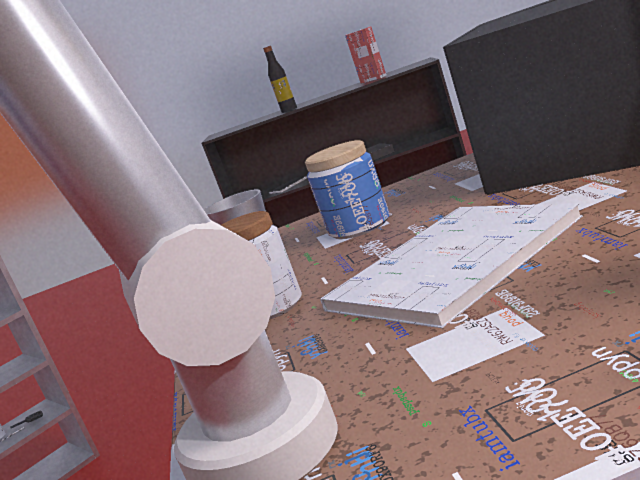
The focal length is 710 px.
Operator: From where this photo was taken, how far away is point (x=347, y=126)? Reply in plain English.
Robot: The camera sees point (x=347, y=126) at a depth of 265.5 centimeters.
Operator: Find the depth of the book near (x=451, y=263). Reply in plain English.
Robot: Seen from the camera, the book near (x=451, y=263) lies at a depth of 67.9 centimeters.
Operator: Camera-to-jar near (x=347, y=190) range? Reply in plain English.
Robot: The photo places the jar near (x=347, y=190) at a depth of 89.5 centimeters.
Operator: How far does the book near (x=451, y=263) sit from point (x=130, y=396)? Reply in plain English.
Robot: distance from point (x=130, y=396) to the book near (x=451, y=263) is roughly 225.3 centimeters
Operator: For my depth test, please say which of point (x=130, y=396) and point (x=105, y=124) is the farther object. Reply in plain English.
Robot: From the camera's viewpoint, the farther of point (x=130, y=396) and point (x=105, y=124) is point (x=130, y=396).
